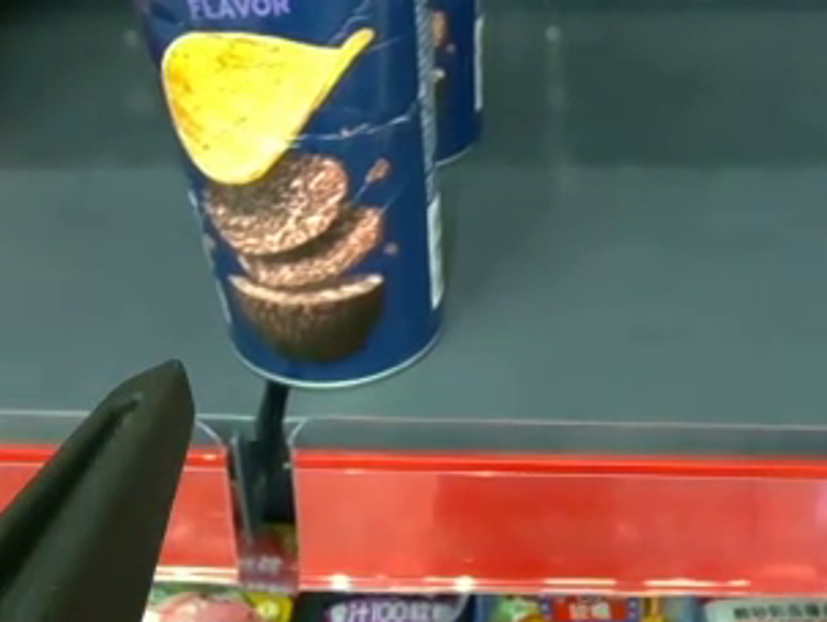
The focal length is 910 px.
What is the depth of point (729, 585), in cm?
25.2
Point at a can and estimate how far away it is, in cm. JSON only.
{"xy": [277, 9], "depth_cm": 18.8}
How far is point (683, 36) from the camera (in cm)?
42.5
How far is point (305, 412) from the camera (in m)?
0.254
